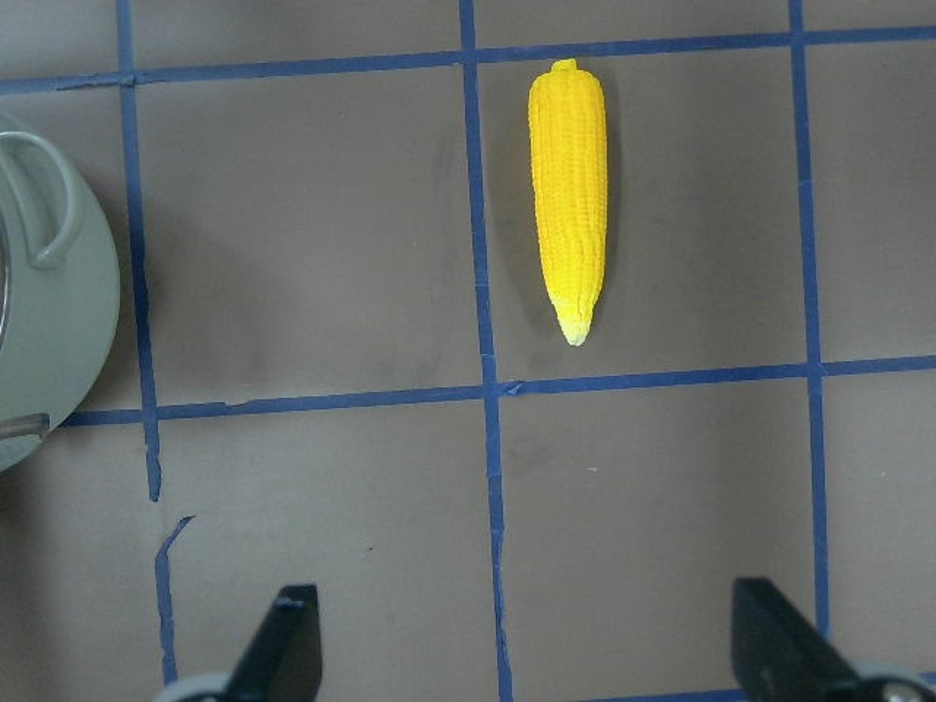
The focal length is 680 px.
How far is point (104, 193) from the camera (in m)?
0.478
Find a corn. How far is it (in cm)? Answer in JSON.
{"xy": [566, 101], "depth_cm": 43.9}
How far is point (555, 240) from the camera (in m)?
0.448
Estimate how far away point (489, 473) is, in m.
0.491
